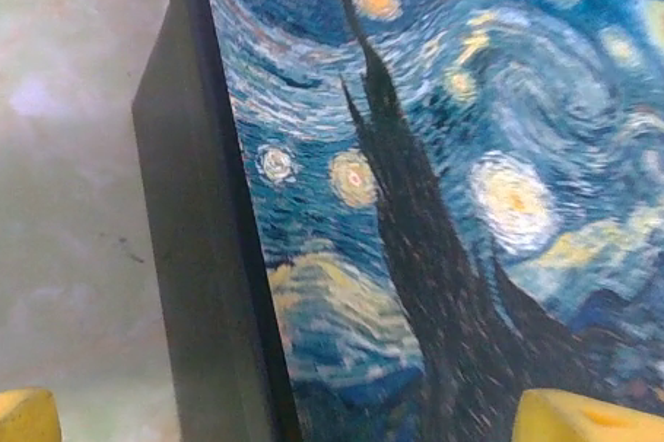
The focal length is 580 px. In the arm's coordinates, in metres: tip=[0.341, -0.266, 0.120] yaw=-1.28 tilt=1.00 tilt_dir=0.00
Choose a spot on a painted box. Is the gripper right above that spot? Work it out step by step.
Painted box: at (445, 188)
Spot straight below the gripper: (149, 419)
Offset right in the image ≈ 0.058 m
Offset up in the image ≈ 0.057 m
Image right, in the arm's axes = (cos(yaw), sin(yaw)) = (cos(-1.28), sin(-1.28)) = (0.287, -0.958)
Image up, in the arm's axes = (-sin(yaw), cos(yaw)) = (0.958, 0.287)
Move = offset right · image right + offset up · image up = 0.058 · (0.287, -0.958) + 0.057 · (0.958, 0.287) = (0.071, -0.039) m
New position = tip + move = (0.341, -0.266) + (0.071, -0.039) = (0.412, -0.305) m
Length of the move = √(0.071² + (-0.039)²) = 0.081 m
Lined up (within 0.02 m)? 0.081 ≥ 0.02, so no
